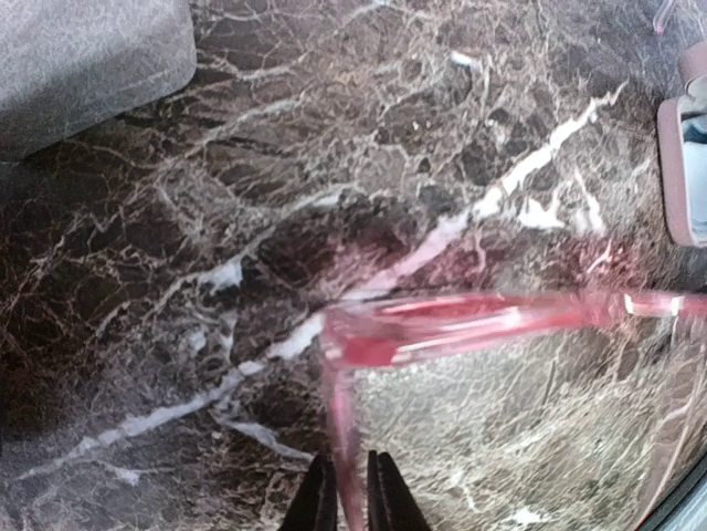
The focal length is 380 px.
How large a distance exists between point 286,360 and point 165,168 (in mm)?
60

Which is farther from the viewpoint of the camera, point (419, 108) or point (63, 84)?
point (419, 108)

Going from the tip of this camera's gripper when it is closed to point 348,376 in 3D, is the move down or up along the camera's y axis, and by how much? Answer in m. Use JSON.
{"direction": "up", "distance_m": 0.024}

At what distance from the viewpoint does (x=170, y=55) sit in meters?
0.066

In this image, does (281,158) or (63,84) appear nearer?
(63,84)

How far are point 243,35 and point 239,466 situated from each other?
12.2 centimetres

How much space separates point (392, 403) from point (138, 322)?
7.5 centimetres

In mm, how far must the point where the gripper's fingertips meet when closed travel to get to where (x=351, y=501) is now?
25

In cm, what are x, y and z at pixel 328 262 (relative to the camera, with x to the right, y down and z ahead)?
(-0.4, -0.1, 9.9)

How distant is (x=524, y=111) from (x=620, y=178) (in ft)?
0.175

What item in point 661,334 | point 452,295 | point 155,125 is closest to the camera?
point 155,125

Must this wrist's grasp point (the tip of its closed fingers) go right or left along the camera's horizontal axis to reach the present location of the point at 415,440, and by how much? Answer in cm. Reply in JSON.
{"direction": "right", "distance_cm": 2.0}

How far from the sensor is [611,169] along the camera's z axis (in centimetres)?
11.8

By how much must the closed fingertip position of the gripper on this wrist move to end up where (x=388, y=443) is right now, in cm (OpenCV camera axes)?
(1.1, -0.1, 1.4)

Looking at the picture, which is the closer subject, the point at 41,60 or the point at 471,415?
the point at 41,60

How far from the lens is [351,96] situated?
3.80 inches

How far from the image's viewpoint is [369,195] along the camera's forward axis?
10.0 cm

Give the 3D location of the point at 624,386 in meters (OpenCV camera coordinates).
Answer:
(0.123, 0.052, 0.129)

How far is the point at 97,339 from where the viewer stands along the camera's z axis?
87 mm

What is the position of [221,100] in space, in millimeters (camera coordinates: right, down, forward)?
(-32, -44, 90)

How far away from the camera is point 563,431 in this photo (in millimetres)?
122

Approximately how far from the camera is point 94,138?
0.273 ft

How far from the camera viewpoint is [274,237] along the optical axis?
9.5 cm

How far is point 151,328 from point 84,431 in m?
0.043

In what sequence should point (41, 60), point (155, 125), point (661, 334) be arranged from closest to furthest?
1. point (41, 60)
2. point (155, 125)
3. point (661, 334)

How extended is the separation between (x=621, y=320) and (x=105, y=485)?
0.196 m

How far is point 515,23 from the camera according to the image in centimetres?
10.5
